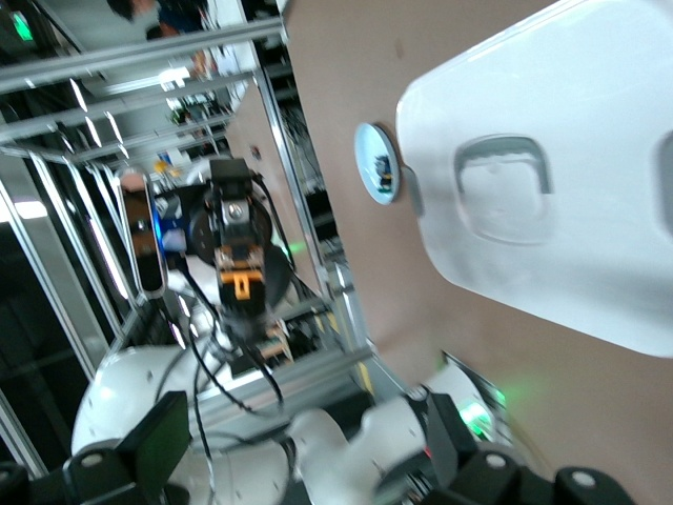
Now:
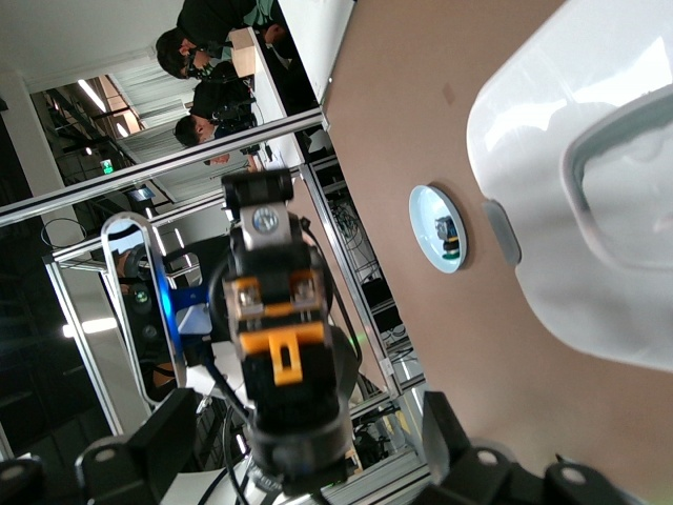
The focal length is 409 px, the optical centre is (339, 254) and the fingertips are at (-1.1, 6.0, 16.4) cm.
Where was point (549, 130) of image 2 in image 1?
[446, 134]
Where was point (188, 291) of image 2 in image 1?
[170, 221]
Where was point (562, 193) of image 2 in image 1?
[449, 177]
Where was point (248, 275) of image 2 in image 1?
[226, 244]
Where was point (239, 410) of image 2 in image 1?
[206, 305]
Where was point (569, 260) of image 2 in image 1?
[449, 222]
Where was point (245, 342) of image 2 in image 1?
[223, 277]
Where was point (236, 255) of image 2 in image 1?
[218, 228]
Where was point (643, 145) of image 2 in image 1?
[492, 163]
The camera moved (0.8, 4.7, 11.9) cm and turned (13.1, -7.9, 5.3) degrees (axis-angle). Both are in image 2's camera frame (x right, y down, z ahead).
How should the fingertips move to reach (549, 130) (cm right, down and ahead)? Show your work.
In image 1: (446, 134)
Lens distortion: small
With the camera's turn undone = (446, 134) rotated by (-13.1, 7.9, -5.3) degrees = (495, 216)
Shift in y = 216 − 130 = 86 px
Pixels from centre = 216 − 254 = -38 px
Depth = (focal length × move down − pixels from centre × move ahead) / shift = (409 × 4.7 − (-38) × 11.9) / 86 = (1922.3 − (-452.2)) / 86 = 2374.5 / 86 = 27.6 cm
Right of the camera ≈ 14.4 cm
Down from the camera ≈ -8.4 cm
Offset = (right, down, depth) − fingertips = (14.4, -8.4, 27.6) − (-1.1, 6.0, 16.4) = (15.5, -14.4, 11.2) cm
Would closing now pinch that exact spot? no
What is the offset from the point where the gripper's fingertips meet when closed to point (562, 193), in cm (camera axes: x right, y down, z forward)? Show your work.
In image 1: (449, 177)
Lens distortion: small
With the camera's turn undone = (449, 177) rotated by (-13.1, 7.9, -5.3) degrees = (506, 257)
Shift in y = 257 − 193 = 64 px
Pixels from centre = 257 − 254 = 3 px
Depth = (focal length × move down − pixels from centre × move ahead) / shift = (409 × 4.7 − 3 × 11.9) / 64 = (1922.3 − 35.7) / 64 = 1886.6 / 64 = 29.5 cm
Right of the camera ≈ 16.3 cm
Down from the camera ≈ -4.4 cm
Offset = (right, down, depth) − fingertips = (16.3, -4.4, 29.5) − (-1.1, 6.0, 16.4) = (17.4, -10.4, 13.1) cm
Would closing now pinch that exact spot? no
